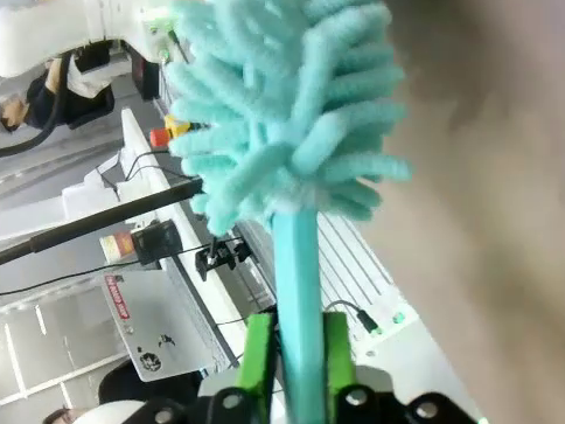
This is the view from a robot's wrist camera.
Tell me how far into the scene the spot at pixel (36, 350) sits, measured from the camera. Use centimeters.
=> 239 cm
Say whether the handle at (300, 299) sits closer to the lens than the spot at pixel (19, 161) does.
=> Yes
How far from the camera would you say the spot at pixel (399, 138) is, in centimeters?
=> 22 cm
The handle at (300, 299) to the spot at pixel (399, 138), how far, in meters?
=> 0.14 m
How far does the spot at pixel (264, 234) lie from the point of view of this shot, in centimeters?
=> 76 cm
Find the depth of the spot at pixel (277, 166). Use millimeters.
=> 110 mm
